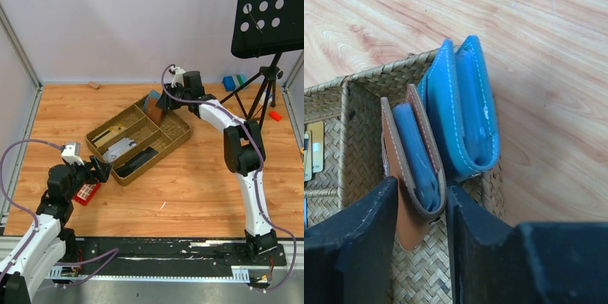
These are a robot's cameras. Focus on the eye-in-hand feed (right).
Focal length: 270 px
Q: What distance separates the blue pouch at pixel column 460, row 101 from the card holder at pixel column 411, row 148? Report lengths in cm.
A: My estimate is 3.6 cm.
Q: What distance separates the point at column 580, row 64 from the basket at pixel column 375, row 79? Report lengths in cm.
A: My estimate is 15.0 cm.
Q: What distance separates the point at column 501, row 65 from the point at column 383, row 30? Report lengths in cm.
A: My estimate is 13.1 cm.
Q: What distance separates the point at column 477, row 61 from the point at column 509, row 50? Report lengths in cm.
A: My estimate is 8.8 cm.
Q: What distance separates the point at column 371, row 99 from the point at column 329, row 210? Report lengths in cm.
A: My estimate is 11.9 cm.
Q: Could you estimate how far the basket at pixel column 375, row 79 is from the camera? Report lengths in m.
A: About 0.198 m from the camera.
